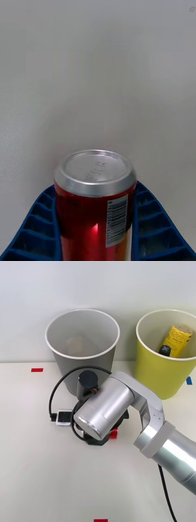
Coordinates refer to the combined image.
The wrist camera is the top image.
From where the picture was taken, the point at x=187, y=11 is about fourteen centimetres away.
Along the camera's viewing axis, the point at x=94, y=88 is thirteen centimetres out.
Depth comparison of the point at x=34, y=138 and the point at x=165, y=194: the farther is the point at x=165, y=194.
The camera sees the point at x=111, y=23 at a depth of thirteen centimetres.
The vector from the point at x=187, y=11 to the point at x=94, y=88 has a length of eleven centimetres.
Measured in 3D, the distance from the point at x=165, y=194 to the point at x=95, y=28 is seventeen centimetres.
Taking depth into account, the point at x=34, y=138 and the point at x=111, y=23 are eleven centimetres apart.
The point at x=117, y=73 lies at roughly thirteen centimetres from the camera.
